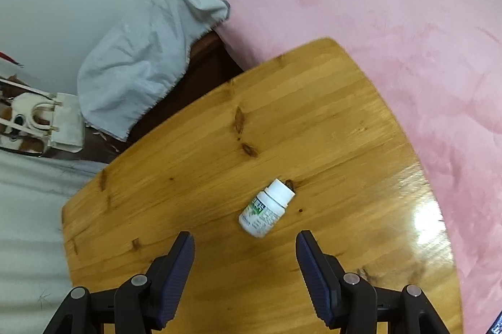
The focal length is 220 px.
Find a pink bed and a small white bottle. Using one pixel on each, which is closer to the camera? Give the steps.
Pink bed: at (404, 31), depth ≈ 30.2 cm
Small white bottle: at (266, 208), depth ≈ 19.9 cm
Comparison: 19.9 < 30.2
Closer to the camera: small white bottle
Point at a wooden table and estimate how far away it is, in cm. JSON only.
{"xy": [206, 147], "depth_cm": 27.1}
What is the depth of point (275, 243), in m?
0.219
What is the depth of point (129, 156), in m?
0.326
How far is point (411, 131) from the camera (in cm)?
28.6
